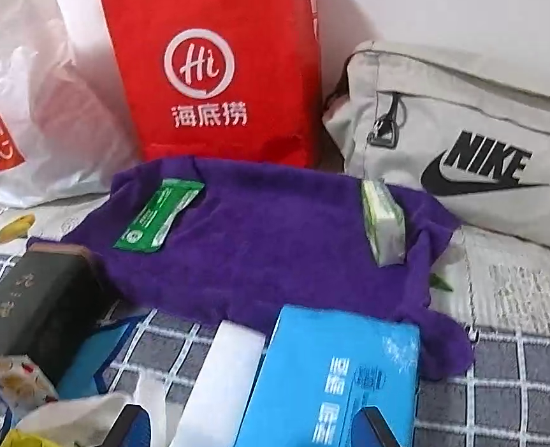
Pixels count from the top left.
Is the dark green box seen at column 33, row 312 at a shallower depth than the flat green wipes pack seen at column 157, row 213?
Yes.
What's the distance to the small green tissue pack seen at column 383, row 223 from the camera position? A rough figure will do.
32 centimeters.
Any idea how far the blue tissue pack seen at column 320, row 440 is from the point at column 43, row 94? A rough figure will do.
47 centimeters.
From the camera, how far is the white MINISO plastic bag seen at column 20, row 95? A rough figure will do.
39 centimeters.
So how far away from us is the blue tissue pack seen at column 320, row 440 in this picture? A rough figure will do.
16 centimeters.
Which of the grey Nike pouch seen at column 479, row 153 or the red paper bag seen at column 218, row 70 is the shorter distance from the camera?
The grey Nike pouch.
